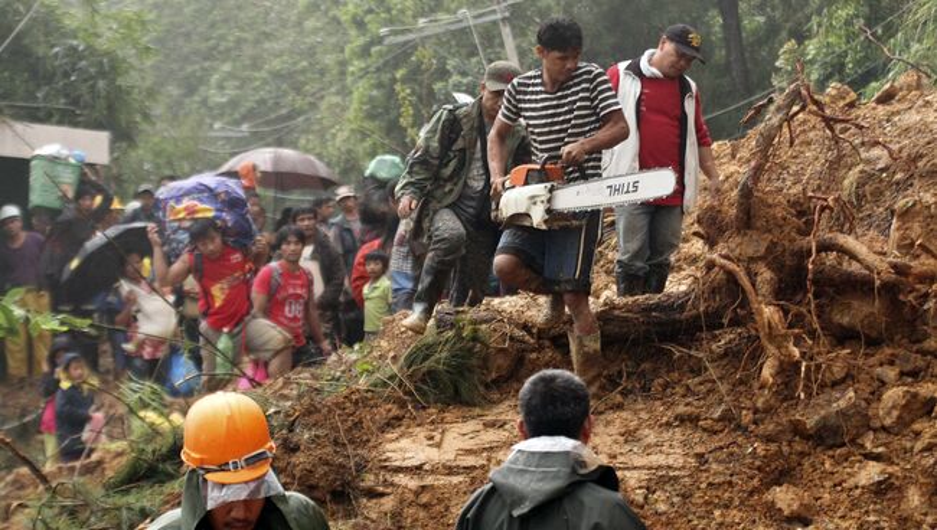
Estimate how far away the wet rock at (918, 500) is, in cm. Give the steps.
Endpoints: (918, 480), (918, 516)
Physical span ≈ 14.4 cm
Span in the image = 516 - 480 = 36 px
Focal length ≈ 2170 px
Distance from the camera = focal length × physical span / span in the image = 2170 × 14.4 / 36 = 868.0 cm
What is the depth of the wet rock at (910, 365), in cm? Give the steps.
Endpoints: (894, 363), (930, 363)
Physical span ≈ 16.0 cm
Span in the image = 930 - 894 = 36 px
Distance from the camera = focal length × physical span / span in the image = 2170 × 16.0 / 36 = 964.4 cm
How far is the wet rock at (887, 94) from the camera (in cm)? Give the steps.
Endpoints: (871, 102), (895, 82)
Physical span ≈ 23.5 cm
Span in the image = √((895 - 871)² + (102 - 82)²) = 31 px
Distance from the camera = focal length × physical span / span in the image = 2170 × 23.5 / 31 = 1645.0 cm
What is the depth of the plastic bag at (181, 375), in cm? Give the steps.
Endpoints: (181, 348), (181, 397)
Physical span ≈ 36.6 cm
Span in the image = 397 - 348 = 49 px
Distance from the camera = focal length × physical span / span in the image = 2170 × 36.6 / 49 = 1620.9 cm
